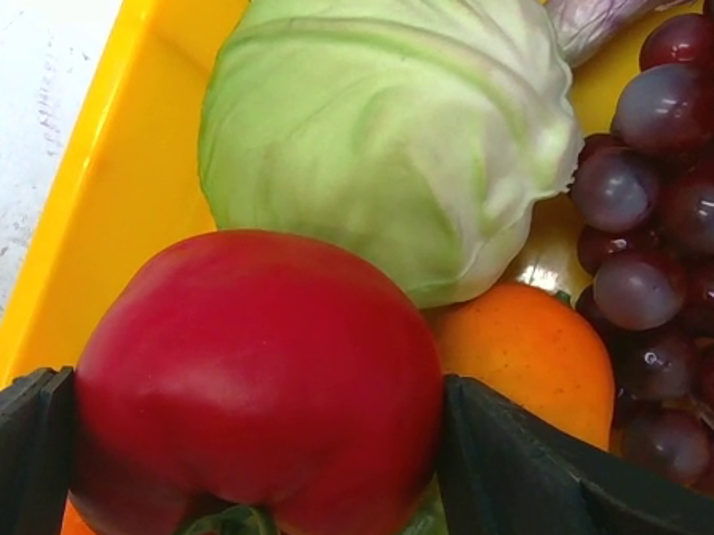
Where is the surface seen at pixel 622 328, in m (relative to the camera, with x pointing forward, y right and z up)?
(0.185, 0.067, -0.016)

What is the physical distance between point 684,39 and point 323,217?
10.6 centimetres

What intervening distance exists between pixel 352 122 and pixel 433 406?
0.061 metres

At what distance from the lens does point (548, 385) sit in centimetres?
17.1

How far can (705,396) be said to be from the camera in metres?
0.182

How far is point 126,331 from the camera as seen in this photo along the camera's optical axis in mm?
124

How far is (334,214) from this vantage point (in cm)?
15.5

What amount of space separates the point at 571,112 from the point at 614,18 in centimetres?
5.3

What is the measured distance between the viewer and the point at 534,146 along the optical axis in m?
0.161

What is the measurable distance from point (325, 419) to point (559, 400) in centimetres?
7.5

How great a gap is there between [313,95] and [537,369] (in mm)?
84

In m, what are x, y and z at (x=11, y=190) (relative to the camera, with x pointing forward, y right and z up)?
(0.269, -0.141, 0.032)

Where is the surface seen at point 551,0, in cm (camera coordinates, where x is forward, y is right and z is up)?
(21.4, 5.6, 7.7)

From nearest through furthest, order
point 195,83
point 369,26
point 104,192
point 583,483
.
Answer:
point 583,483, point 369,26, point 104,192, point 195,83

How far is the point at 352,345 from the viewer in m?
0.124

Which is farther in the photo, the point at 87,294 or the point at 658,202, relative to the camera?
the point at 87,294

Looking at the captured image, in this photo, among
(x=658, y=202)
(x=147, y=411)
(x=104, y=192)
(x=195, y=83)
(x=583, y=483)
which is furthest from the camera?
(x=195, y=83)

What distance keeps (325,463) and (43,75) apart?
22.5cm

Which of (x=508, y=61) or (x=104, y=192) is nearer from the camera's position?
(x=508, y=61)

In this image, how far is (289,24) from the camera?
159 mm

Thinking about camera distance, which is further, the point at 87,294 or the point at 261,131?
the point at 87,294

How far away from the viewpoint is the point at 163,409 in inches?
4.54

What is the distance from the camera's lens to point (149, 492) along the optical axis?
12.3 centimetres
